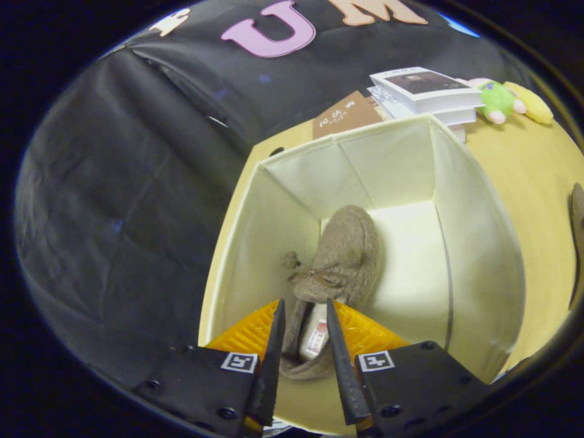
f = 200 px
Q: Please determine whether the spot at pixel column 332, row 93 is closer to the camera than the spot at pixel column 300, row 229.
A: No
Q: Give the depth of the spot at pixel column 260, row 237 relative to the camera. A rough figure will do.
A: 21 centimetres
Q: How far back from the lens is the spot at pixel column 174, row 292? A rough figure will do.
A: 54 centimetres
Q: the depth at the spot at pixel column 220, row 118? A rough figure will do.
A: 74 centimetres
